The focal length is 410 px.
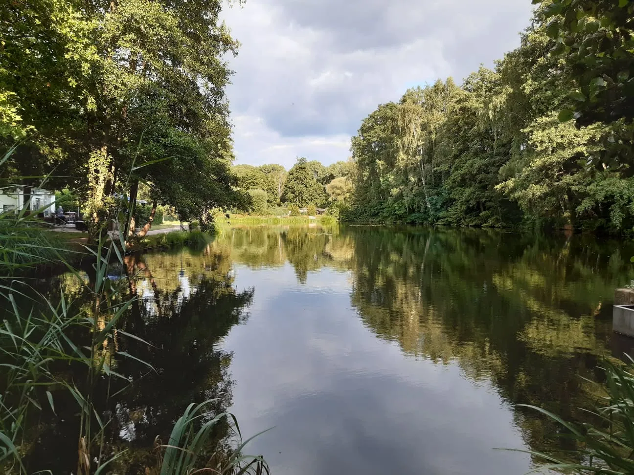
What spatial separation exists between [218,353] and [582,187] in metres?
18.9

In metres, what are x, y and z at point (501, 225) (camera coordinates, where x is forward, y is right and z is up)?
(30.27, 13.48, 0.91)

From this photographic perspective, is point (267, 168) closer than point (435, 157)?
No

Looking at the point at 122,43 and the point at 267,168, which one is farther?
the point at 267,168

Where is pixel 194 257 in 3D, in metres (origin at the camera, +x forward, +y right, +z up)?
(14.72, -4.36, -0.71)

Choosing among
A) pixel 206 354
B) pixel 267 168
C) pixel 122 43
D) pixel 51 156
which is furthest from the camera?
pixel 267 168

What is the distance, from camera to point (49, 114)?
380 inches

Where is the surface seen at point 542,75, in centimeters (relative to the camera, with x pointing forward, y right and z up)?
(1952, 1065, 767)

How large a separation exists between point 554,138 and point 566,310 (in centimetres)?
1207

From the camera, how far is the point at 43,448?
10.4 ft

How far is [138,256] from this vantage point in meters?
13.9

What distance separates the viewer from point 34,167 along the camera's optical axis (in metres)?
13.5

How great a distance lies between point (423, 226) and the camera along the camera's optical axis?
35.0 m

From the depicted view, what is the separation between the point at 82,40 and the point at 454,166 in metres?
28.8

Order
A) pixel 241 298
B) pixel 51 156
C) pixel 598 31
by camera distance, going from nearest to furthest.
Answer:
pixel 598 31, pixel 241 298, pixel 51 156

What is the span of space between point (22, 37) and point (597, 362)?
11.4 meters

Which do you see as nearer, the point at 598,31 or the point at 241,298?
the point at 598,31

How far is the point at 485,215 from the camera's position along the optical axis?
31.2 m

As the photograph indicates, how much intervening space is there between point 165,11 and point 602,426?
13197 millimetres

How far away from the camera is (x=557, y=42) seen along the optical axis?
2.09m

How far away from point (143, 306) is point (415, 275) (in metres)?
6.67

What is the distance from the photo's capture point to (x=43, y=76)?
343 inches

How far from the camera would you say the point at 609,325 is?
6.22 m
